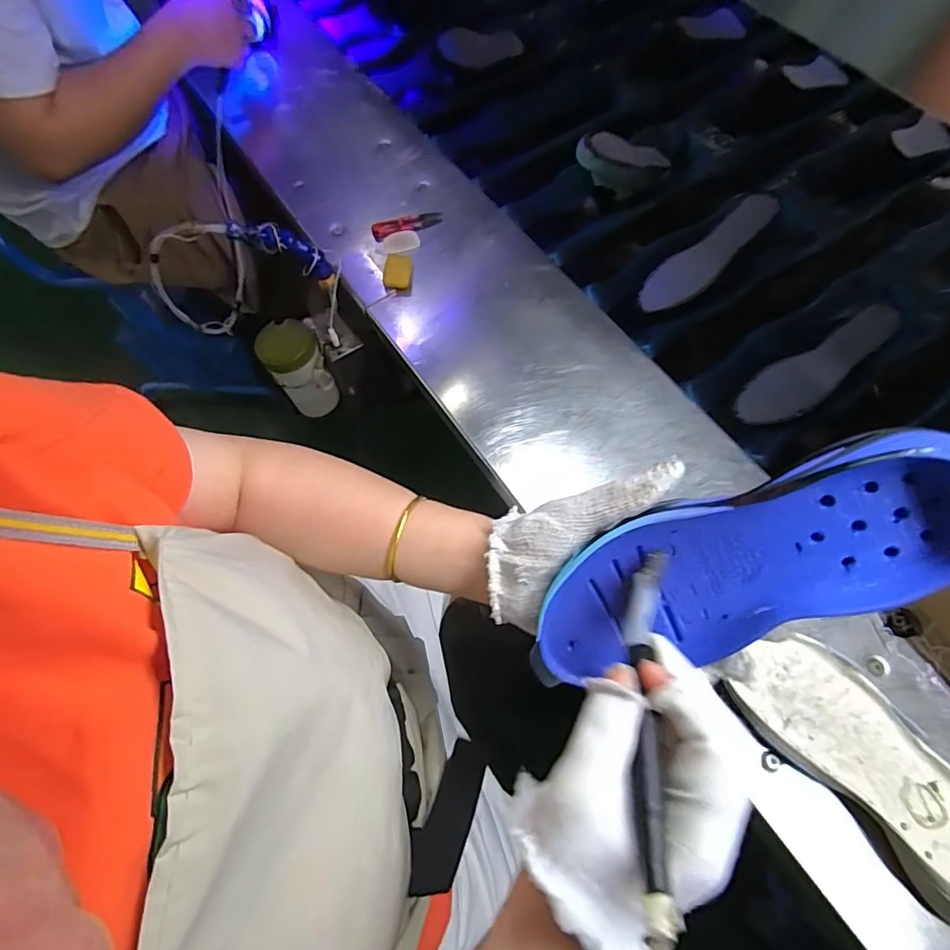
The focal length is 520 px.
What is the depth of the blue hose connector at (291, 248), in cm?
62.8
